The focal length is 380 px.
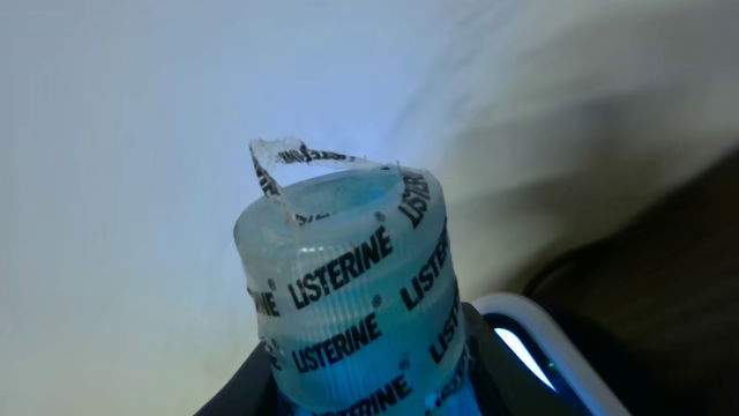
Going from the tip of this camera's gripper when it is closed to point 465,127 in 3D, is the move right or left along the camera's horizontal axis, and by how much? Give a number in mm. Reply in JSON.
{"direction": "right", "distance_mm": 39}

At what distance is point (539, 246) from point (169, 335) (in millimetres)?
221

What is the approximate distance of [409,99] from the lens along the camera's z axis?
0.140 meters

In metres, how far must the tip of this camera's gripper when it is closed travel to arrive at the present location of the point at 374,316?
0.037

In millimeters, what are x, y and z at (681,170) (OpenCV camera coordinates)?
(147, -17, 173)

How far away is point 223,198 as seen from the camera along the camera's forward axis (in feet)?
0.551

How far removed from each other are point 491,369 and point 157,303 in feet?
0.636

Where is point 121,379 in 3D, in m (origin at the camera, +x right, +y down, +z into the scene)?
(-0.169, 0.120, 0.257)

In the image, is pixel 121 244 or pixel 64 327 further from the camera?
pixel 64 327

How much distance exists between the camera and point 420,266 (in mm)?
64

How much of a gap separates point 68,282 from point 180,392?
131mm

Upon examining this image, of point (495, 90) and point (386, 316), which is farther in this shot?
point (495, 90)

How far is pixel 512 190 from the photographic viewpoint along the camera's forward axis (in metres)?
0.170

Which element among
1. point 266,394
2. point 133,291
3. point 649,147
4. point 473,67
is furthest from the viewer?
point 133,291

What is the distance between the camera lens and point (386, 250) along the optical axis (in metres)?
0.061

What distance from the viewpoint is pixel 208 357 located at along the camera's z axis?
246mm

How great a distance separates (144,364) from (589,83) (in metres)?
0.295

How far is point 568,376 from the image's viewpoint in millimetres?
115

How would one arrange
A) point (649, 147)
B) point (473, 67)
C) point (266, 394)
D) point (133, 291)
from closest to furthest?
point (266, 394) → point (473, 67) → point (649, 147) → point (133, 291)

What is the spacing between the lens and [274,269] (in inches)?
2.41

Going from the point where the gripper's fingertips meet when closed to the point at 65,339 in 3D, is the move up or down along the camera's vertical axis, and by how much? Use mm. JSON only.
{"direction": "down", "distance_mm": 44}

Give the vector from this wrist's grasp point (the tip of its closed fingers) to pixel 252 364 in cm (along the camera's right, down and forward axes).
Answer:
(-2.1, -0.6, -2.6)

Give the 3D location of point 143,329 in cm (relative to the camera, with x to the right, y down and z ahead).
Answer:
(-13.1, 7.3, 22.0)

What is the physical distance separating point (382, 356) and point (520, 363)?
2.6cm

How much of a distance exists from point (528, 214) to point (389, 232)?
14.2 centimetres

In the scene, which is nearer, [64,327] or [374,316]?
[374,316]

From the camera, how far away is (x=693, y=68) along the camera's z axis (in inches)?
5.43
